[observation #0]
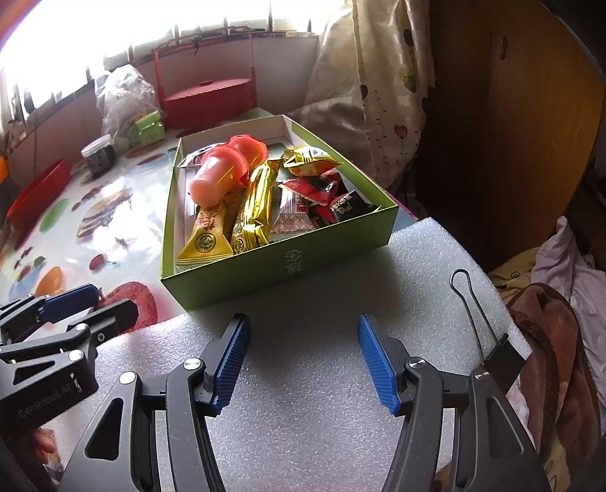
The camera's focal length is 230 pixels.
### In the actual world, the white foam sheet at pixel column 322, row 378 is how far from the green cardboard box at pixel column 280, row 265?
6.6 centimetres

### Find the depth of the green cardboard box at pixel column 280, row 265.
13.1 centimetres

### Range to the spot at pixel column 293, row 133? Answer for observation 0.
26.6 centimetres

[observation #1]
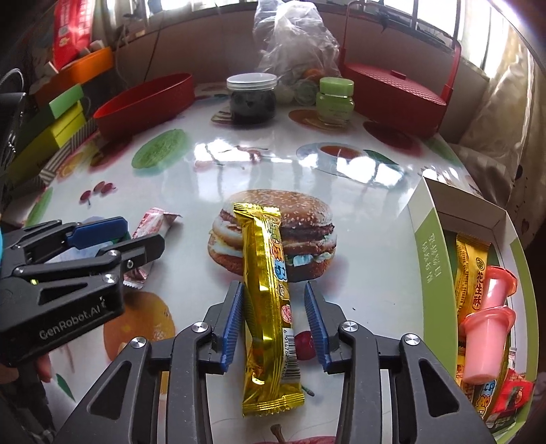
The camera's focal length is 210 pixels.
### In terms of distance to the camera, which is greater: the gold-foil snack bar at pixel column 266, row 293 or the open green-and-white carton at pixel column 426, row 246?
the open green-and-white carton

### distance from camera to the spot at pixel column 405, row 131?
26.6 centimetres

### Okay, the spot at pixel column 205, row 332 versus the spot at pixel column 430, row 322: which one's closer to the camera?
the spot at pixel column 205, row 332

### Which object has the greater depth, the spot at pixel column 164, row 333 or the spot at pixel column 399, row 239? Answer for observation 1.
the spot at pixel column 399, row 239

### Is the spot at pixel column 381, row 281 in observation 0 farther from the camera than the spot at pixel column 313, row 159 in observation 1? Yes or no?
no

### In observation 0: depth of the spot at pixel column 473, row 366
10.1 centimetres

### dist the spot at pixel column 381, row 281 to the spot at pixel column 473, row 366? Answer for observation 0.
8.4 centimetres

